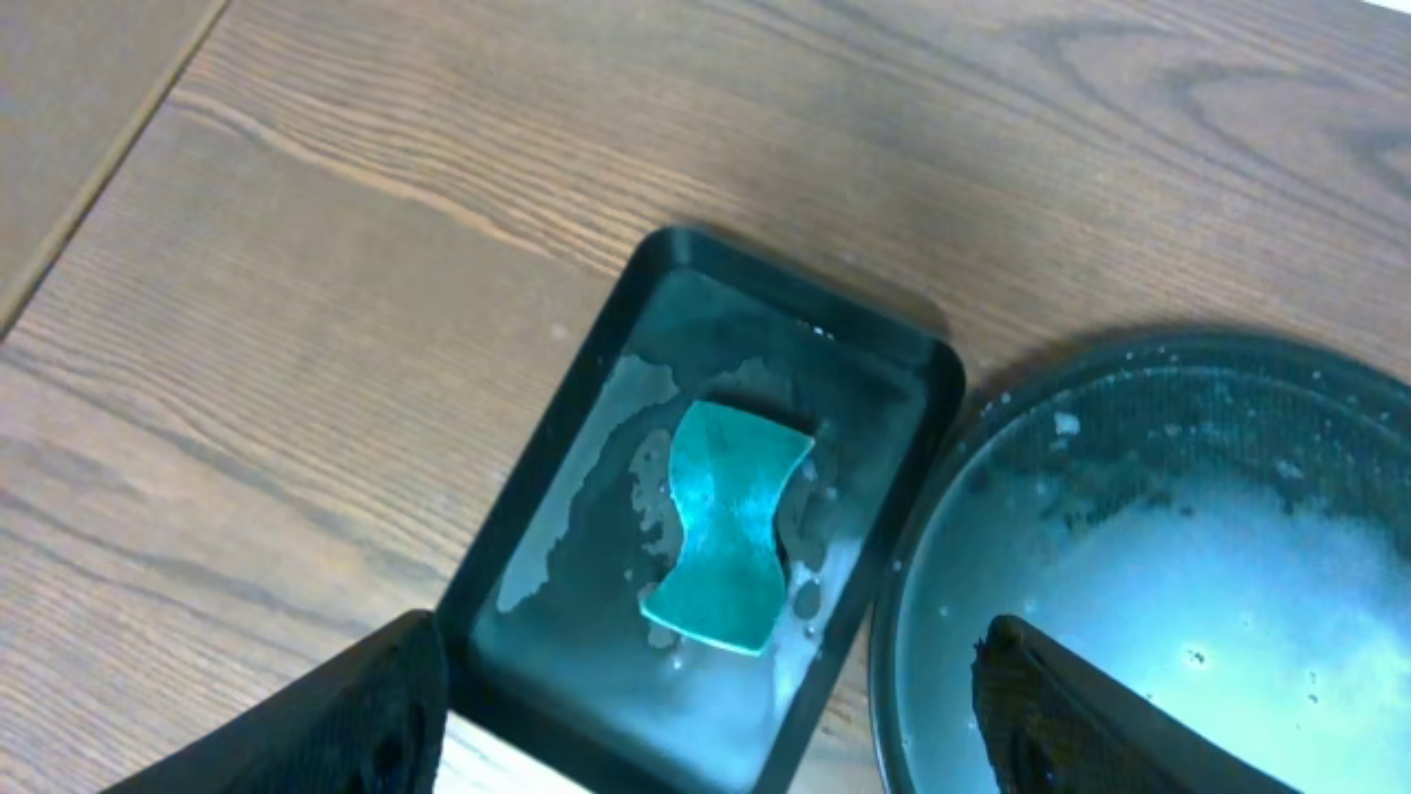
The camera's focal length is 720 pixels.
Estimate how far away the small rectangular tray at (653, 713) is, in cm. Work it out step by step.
True span ≈ 19.8 cm
Edge pixels: (522, 453), (866, 609)
Span in pixels = √((866 − 522)² + (609 − 453)²) = 378 px
Distance = focal length × true span / span in pixels = 720 × 19.8 / 378 = 37.7 cm
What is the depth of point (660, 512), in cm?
39.1
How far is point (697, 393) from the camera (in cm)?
40.5
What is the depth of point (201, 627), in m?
0.39
